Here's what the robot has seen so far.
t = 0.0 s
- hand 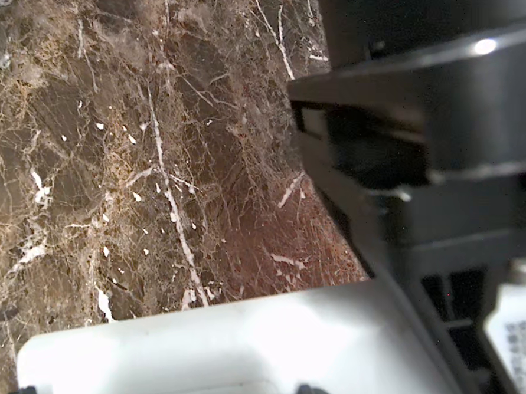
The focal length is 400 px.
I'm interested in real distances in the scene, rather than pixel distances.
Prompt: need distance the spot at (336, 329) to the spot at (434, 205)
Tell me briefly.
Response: 0.045 m

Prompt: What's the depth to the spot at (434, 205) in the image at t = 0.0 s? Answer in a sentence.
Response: I'd say 0.069 m.

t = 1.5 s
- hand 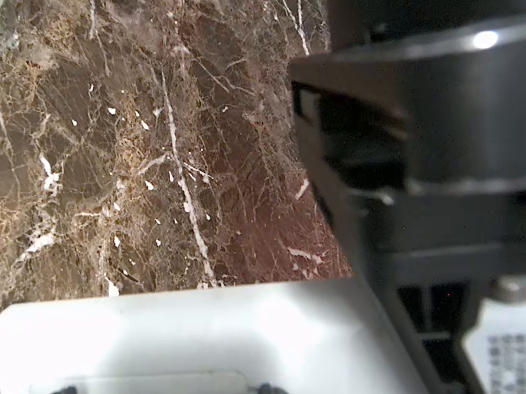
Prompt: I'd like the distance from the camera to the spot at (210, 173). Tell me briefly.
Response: Roughly 0.359 m.

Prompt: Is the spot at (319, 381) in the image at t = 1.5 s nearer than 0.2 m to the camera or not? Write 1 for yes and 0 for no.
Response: 1

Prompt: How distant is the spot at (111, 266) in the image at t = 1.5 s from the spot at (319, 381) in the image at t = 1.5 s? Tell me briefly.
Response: About 0.207 m.

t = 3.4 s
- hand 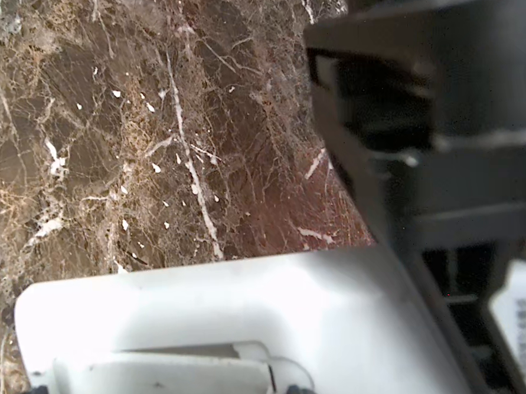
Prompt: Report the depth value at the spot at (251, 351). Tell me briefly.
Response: Close to 0.101 m.

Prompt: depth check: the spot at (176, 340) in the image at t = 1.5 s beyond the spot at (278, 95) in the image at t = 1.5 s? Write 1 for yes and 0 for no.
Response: 0

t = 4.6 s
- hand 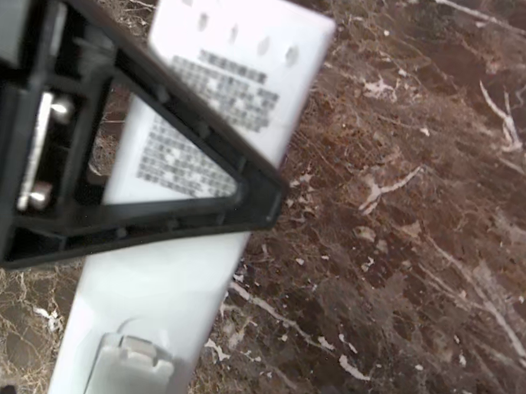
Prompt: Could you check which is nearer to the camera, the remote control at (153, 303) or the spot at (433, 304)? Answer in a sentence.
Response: Pretty sure it's the remote control at (153, 303).

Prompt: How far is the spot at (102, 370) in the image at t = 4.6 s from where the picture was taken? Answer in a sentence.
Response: I'd say 0.126 m.

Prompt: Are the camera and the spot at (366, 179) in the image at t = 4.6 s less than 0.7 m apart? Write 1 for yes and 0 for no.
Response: 1

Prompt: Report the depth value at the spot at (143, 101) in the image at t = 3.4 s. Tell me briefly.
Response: 0.327 m from the camera.

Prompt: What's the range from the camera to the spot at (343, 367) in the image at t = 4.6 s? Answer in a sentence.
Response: The spot at (343, 367) in the image at t = 4.6 s sits about 0.305 m away.

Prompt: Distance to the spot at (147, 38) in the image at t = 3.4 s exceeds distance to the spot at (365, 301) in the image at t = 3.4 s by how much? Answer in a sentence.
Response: I'd say 0.257 m.

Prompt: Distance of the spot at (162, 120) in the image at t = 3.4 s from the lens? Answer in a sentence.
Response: Its depth is about 0.331 m.

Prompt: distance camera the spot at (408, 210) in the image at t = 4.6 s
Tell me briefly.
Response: 0.374 m or so.

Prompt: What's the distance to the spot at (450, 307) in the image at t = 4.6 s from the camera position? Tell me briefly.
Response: 0.334 m or so.

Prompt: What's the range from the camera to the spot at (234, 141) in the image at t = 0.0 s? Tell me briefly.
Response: 0.427 m from the camera.

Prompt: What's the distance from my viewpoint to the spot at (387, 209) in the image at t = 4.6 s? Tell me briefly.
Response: 0.373 m, roughly.

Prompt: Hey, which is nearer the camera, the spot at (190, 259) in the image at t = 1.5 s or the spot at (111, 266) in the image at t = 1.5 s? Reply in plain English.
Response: Going with the spot at (111, 266) in the image at t = 1.5 s.

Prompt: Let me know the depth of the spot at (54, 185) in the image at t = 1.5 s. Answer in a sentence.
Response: The depth is 0.262 m.

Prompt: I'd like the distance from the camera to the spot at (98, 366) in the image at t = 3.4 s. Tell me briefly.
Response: About 0.101 m.

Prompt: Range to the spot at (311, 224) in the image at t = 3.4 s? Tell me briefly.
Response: 0.390 m from the camera.

